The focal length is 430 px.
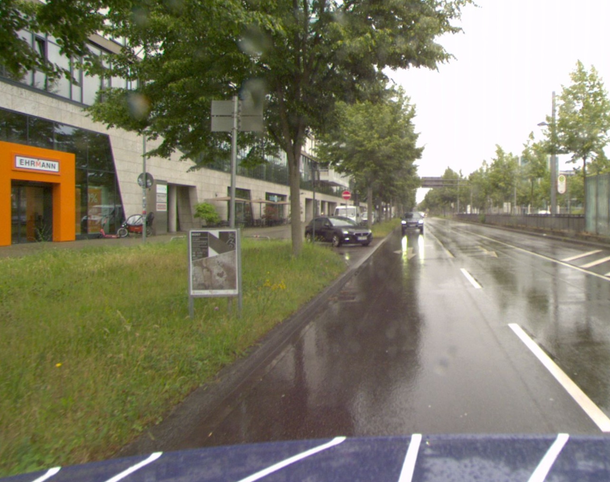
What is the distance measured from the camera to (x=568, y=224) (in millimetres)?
20014

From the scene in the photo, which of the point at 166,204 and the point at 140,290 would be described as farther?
the point at 166,204

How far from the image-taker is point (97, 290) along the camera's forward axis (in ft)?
29.5

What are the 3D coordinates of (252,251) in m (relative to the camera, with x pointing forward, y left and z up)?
(15.39, 1.49, -0.32)

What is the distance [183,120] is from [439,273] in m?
7.59

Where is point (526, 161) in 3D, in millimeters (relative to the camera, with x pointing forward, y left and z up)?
(28006, -15851, 5632)

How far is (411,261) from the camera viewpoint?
47.4 ft

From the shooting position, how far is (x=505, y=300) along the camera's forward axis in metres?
7.66

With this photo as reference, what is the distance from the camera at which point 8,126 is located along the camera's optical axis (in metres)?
36.1

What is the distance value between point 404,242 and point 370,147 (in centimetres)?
1096

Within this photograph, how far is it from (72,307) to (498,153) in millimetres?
38140

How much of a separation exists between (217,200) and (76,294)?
30307 mm

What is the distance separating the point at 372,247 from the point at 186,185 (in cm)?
1869

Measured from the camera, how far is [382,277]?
1170cm

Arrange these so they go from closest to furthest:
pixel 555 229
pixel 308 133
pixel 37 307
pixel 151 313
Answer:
pixel 151 313
pixel 37 307
pixel 308 133
pixel 555 229

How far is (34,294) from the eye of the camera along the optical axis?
8.23m

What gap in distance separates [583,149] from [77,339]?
19.7 metres

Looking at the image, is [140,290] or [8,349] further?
[140,290]

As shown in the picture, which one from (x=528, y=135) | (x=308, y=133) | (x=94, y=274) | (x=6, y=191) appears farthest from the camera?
(x=528, y=135)

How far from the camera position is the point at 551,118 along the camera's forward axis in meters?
19.5

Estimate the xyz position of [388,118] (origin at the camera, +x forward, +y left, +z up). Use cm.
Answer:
(2723, -555, 789)

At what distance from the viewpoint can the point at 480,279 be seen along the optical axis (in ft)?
32.6

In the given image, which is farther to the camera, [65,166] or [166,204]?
[166,204]
